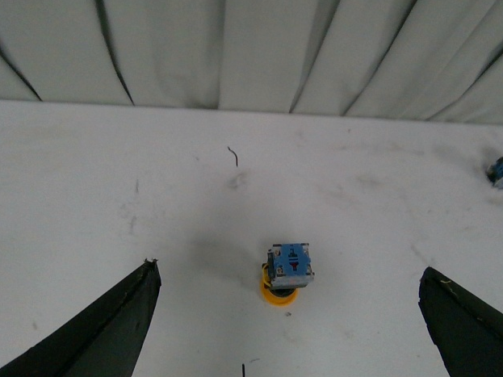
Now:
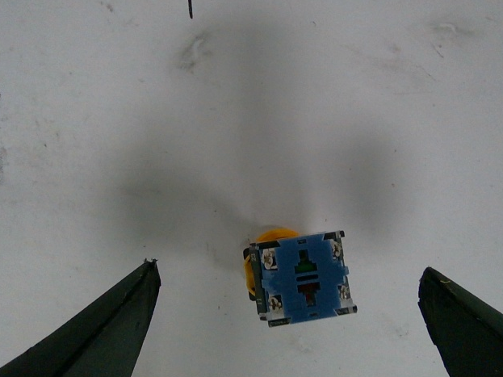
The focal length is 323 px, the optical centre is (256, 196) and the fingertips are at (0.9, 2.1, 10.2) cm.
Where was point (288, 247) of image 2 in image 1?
[285, 246]
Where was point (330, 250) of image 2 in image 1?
[303, 250]
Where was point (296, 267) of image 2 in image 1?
[289, 255]
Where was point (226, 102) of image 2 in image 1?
[252, 205]
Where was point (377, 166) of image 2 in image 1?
[332, 243]
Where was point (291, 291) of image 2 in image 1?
[286, 263]
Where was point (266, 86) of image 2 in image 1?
[273, 199]
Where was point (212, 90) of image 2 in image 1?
[245, 199]
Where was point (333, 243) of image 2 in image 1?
[304, 247]
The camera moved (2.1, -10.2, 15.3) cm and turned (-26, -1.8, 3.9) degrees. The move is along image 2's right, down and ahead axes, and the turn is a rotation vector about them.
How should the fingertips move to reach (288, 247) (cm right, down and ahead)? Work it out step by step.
In image 1: (285, 246)
Lens distortion: small
With the camera's turn undone = (285, 246) rotated by (26, 1.8, -3.9) degrees = (295, 93)
Shift in y = 93 − 247 = -154 px
Pixels from centre = 93 − 196 = -103 px
Depth = (focal length × move down − pixels from centre × move ahead) / shift = (323 × (-10.2) − (-103) × 15.3) / (-154) = (-3294.6 − (-1575.9)) / (-154) = -1718.7 / (-154) = 11.2 cm
Right of the camera = (x − centre x) × depth / focal length = (288 − 256) × 11.2 / 323 = 1.1 cm
Down from the camera = (y − centre y) × depth / focal length = (247 − 196) × 11.2 / 323 = 1.8 cm
Offset = (right, down, depth) − fingertips = (1.1, 1.8, 11.2) − (0.9, 2.1, 10.2) = (0.2, -0.3, 1.0) cm
Between the fingers? maybe
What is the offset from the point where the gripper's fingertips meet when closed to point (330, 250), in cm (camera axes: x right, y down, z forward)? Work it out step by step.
In image 1: (303, 250)
Lens distortion: small
With the camera's turn undone = (303, 250) rotated by (26, 1.8, -3.9) degrees = (314, 96)
Shift in y = 96 − 250 = -154 px
Pixels from centre = 96 − 196 = -100 px
Depth = (focal length × move down − pixels from centre × move ahead) / shift = (323 × (-10.2) − (-100) × 15.3) / (-154) = (-3294.6 − (-1530)) / (-154) = -1764.6 / (-154) = 11.5 cm
Right of the camera = (x − centre x) × depth / focal length = (330 − 256) × 11.5 / 323 = 2.6 cm
Down from the camera = (y − centre y) × depth / focal length = (250 − 196) × 11.5 / 323 = 1.9 cm
Offset = (right, down, depth) − fingertips = (2.6, 1.9, 11.5) − (0.9, 2.1, 10.2) = (1.7, -0.2, 1.3) cm
Between the fingers? maybe
